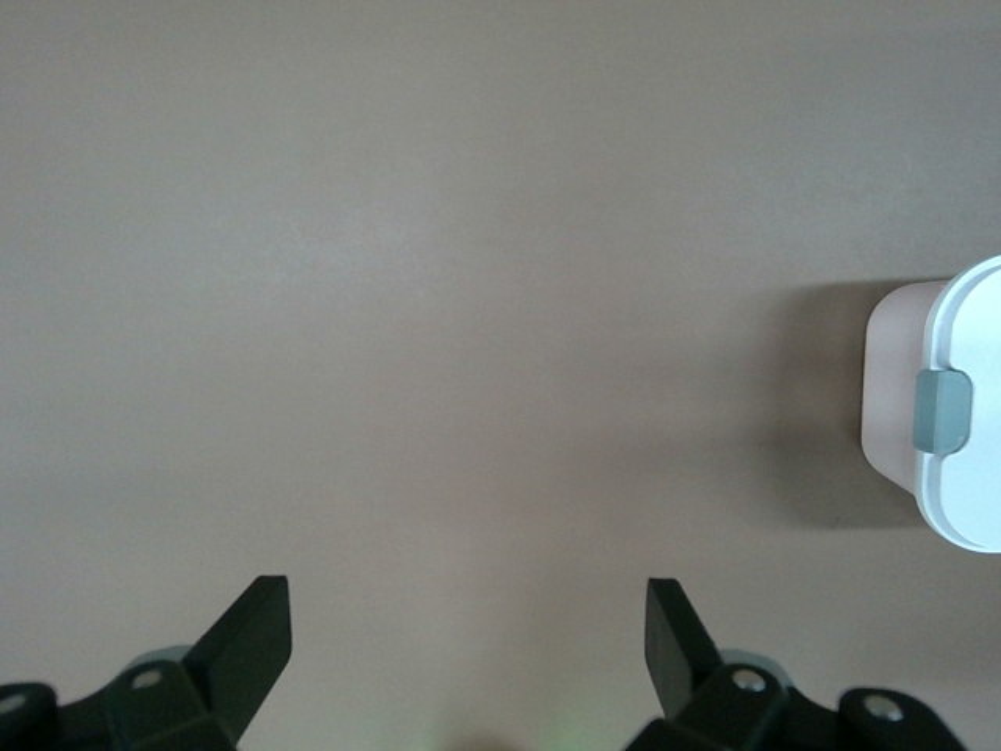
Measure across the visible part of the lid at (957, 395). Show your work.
Physical size ≈ 21.2 cm
Opposite edges: (957, 277), (957, 543)
Size in pixels = 543 - 277 = 266 px
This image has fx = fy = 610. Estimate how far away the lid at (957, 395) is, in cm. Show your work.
Depth = focal length · physical size / size in pixels = 610 · 21.2 / 266 = 48.6 cm
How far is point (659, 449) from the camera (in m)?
0.633
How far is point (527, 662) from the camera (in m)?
0.670
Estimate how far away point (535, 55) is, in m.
0.580
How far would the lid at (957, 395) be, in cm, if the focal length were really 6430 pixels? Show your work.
Depth = focal length · physical size / size in pixels = 6430 · 21.2 / 266 = 512.5 cm
